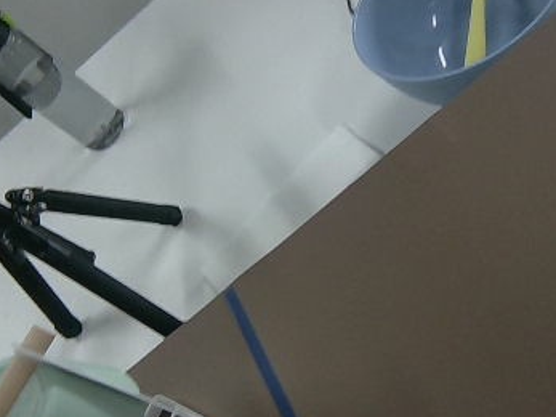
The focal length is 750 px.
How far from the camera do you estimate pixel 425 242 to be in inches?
19.68

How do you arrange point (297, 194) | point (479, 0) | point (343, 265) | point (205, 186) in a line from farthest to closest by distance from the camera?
1. point (205, 186)
2. point (297, 194)
3. point (479, 0)
4. point (343, 265)

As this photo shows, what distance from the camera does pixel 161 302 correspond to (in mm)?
780

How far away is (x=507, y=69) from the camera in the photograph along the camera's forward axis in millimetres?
533

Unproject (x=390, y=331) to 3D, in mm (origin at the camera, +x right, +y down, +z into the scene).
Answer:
(73, 80, 481)

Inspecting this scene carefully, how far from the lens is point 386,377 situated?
466 millimetres

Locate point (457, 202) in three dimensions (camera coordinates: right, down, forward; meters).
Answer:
(0.122, -0.004, 0.501)

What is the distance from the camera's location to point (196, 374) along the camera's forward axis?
559 millimetres

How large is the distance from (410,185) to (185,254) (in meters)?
0.335

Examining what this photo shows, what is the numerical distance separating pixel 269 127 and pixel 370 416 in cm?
42.9

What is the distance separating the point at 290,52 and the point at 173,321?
14.24 inches

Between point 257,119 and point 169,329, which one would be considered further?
point 257,119

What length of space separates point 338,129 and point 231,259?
17.0 centimetres

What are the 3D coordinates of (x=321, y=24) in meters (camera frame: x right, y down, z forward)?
(0.050, -0.211, 0.863)

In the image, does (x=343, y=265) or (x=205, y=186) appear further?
(x=205, y=186)

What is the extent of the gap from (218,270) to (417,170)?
0.936 ft

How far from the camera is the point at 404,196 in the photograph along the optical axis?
0.529 metres

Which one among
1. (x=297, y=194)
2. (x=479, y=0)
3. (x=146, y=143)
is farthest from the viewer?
(x=146, y=143)

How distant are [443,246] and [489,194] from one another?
0.151ft

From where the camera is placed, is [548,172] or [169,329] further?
[169,329]

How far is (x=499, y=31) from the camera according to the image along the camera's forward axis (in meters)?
0.653

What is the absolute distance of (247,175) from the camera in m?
0.802

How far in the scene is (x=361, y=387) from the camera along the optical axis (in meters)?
0.473
